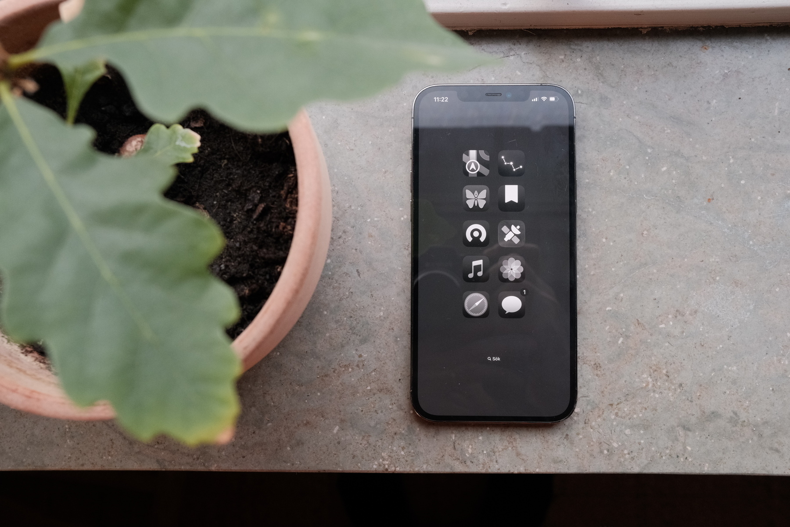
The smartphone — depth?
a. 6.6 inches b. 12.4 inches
b. 12.4 inches
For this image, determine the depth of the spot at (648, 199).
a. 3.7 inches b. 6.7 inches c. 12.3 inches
c. 12.3 inches
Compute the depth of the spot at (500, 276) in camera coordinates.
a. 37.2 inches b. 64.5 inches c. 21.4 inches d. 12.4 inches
d. 12.4 inches
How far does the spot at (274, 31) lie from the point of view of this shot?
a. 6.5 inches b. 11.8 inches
a. 6.5 inches
